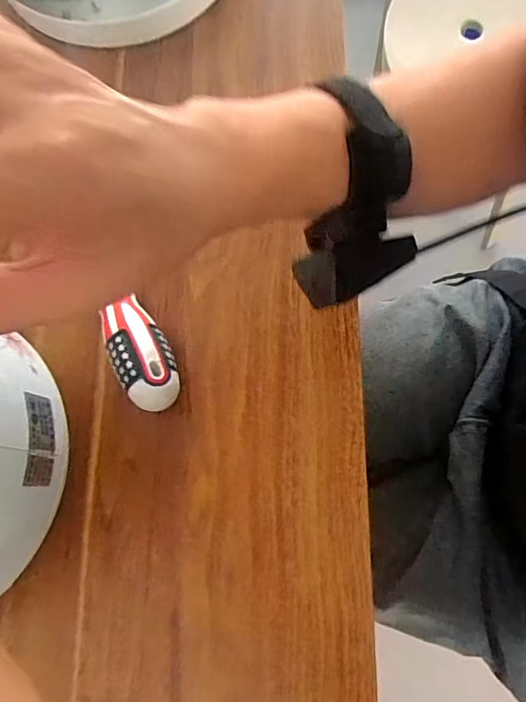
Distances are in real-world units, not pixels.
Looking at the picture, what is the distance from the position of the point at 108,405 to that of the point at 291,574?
159 mm

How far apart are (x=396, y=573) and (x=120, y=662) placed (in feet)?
0.68

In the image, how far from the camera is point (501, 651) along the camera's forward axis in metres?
0.39

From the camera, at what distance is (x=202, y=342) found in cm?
36.1

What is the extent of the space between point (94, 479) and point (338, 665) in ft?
0.61

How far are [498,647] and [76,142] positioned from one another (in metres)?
0.44

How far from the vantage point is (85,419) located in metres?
0.35

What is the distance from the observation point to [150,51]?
0.43 meters

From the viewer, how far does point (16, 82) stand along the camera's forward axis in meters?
0.14

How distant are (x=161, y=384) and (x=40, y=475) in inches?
3.13

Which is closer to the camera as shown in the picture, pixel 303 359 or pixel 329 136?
pixel 329 136

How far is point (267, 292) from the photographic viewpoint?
36.0 centimetres

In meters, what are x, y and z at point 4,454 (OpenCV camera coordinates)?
(-0.121, 0.050, 0.264)

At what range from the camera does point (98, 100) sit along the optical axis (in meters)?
0.16

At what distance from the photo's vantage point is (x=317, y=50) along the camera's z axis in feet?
1.36

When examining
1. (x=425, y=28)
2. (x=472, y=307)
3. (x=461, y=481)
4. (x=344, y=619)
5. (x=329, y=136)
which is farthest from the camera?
(x=425, y=28)

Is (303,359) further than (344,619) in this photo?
Yes

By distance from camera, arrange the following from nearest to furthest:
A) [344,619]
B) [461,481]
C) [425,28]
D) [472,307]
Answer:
[344,619]
[461,481]
[472,307]
[425,28]

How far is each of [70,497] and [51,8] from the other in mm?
367

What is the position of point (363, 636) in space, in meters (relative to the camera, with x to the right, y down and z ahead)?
(0.060, 0.168, 0.297)

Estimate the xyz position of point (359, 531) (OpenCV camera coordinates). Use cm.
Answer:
(6.0, 11.1, 31.2)

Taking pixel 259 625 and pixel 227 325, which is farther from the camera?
pixel 227 325

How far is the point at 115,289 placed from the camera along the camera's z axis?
0.19m
